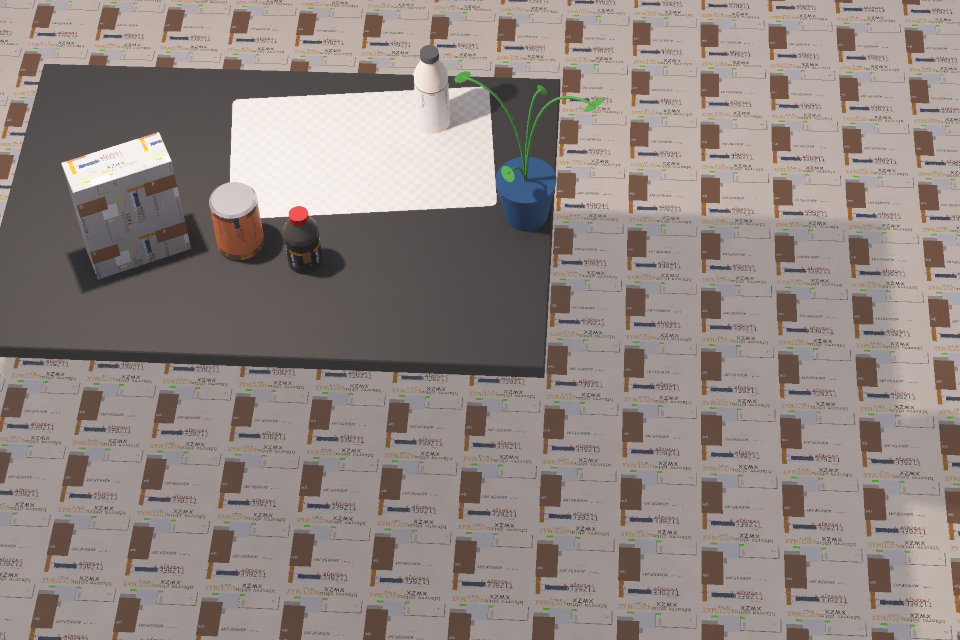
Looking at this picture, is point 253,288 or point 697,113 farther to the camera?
point 697,113

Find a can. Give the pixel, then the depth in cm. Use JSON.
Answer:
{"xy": [236, 220], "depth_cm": 306.4}

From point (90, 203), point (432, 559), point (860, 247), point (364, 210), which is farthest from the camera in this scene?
point (860, 247)

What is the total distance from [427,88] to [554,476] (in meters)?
0.963

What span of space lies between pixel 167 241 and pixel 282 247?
0.179 m

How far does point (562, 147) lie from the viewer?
4365 millimetres

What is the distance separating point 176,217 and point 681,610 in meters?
1.235

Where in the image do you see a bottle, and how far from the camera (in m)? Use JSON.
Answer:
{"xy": [302, 241], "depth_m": 3.061}

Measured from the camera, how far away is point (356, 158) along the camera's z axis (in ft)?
10.714

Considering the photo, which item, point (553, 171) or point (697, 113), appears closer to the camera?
point (553, 171)

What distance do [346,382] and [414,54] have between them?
0.914 m

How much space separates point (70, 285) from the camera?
3.124 metres

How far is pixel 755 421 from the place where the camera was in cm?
392.4

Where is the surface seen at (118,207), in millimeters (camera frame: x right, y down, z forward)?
(-546, -170, 3024)

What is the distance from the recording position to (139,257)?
3128 mm

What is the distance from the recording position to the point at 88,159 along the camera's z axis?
299.9 centimetres

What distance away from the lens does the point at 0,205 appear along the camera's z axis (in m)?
4.306

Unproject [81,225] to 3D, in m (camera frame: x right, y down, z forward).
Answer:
(-0.606, -0.144, 3.047)

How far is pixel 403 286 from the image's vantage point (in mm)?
3106
